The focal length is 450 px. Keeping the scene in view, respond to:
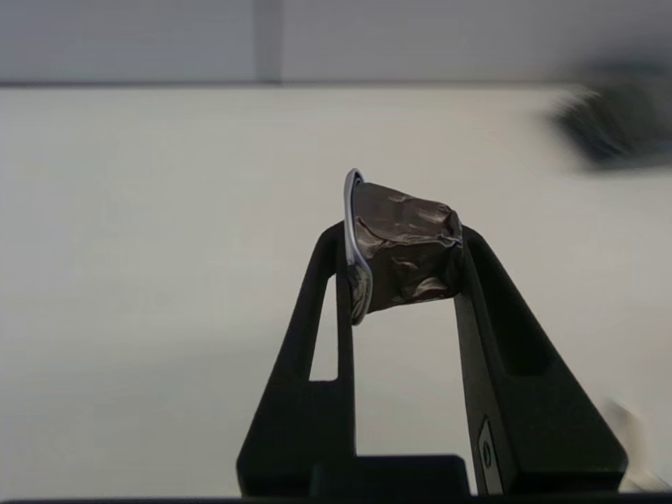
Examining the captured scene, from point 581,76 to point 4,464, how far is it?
21.81 inches

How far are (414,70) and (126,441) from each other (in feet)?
1.167

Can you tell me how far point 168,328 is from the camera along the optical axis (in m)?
0.329

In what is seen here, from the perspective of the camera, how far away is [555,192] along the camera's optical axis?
0.397 meters

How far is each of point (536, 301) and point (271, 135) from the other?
261 mm

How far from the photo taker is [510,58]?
1.238 feet

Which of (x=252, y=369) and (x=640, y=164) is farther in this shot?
(x=640, y=164)

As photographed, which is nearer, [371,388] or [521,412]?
[521,412]

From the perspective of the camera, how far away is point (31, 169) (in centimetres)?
33.8

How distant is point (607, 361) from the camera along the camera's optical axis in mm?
371

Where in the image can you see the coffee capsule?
(401,246)

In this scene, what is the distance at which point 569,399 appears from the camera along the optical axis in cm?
6.7

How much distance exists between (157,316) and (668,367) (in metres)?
0.430

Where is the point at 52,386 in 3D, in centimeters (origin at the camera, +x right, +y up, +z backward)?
(-18.8, -9.0, -31.2)

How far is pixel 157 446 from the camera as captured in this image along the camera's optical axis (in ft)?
1.028

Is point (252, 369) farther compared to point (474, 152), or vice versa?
point (474, 152)

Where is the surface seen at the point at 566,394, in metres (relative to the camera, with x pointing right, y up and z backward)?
(0.036, -0.023, -0.068)

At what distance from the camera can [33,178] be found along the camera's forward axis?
1.106ft
